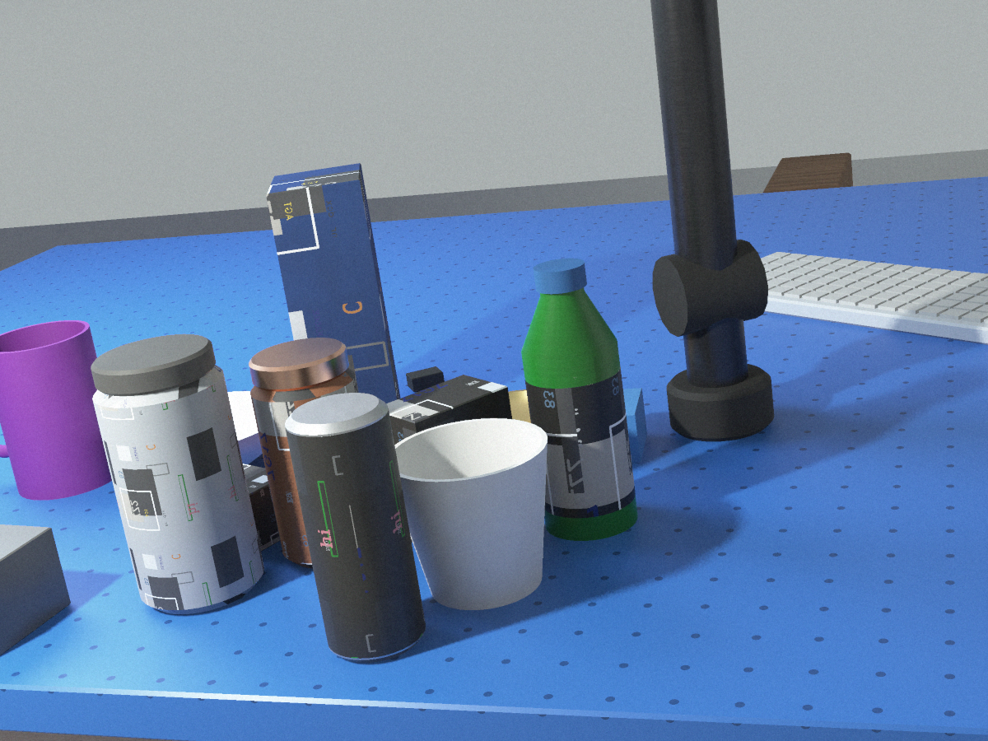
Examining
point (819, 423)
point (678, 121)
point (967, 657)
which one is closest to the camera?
point (967, 657)

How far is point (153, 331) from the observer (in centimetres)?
146.0

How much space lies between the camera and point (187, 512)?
0.792m

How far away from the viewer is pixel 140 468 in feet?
2.571

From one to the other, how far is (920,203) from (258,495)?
0.925 meters

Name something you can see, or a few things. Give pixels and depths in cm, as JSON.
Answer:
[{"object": "can", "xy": [356, 526], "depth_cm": 70.4}, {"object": "bottle", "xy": [578, 408], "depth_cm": 81.0}]

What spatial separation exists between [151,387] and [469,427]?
18.1cm

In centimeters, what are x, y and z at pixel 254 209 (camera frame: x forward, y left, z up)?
(593.9, 101.3, 68.2)

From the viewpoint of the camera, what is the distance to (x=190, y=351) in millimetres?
788

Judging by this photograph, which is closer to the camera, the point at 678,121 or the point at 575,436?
the point at 575,436

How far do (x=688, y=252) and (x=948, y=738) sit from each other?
406mm

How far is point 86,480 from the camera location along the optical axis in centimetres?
103.1

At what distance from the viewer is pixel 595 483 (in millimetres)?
824

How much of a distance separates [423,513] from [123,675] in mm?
184

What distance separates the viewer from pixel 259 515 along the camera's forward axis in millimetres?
883

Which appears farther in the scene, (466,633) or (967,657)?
(466,633)

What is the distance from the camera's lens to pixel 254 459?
3.362ft

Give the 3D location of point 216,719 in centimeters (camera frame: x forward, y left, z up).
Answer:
(72.8, 14.4, -18.1)
